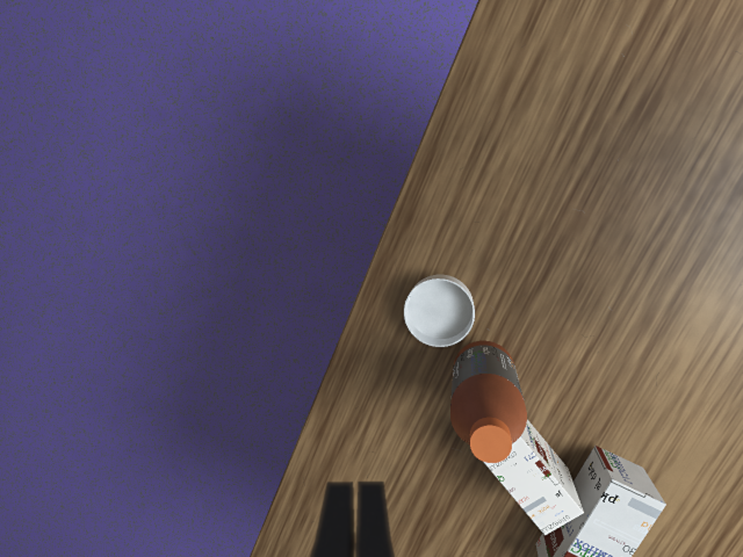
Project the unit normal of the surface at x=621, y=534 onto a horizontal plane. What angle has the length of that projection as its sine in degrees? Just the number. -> 0
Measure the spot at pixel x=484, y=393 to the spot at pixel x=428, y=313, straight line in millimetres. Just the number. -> 127
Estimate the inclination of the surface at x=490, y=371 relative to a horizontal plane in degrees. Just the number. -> 90
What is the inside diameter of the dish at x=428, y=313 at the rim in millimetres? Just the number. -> 65
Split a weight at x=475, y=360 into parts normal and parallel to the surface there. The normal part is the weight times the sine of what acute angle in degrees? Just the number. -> 0
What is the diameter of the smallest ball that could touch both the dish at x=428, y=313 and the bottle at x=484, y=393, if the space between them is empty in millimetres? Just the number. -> 14
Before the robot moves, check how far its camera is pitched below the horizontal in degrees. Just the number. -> 75
